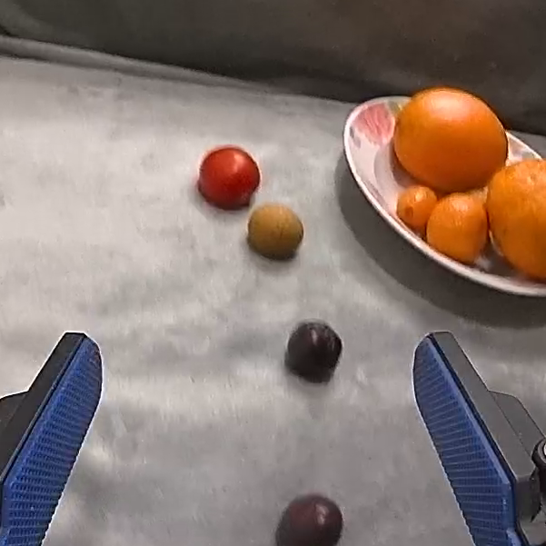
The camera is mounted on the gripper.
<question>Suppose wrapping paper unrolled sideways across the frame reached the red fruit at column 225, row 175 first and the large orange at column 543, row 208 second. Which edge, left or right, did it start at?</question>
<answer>left</answer>
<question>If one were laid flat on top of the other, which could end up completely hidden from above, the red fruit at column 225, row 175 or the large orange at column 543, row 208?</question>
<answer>the red fruit</answer>
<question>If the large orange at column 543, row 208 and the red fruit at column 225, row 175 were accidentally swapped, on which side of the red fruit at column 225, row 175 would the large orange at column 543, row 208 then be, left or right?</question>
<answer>left</answer>
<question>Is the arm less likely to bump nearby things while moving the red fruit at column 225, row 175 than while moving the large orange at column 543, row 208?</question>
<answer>yes</answer>
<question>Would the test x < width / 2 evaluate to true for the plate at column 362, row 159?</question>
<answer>no</answer>
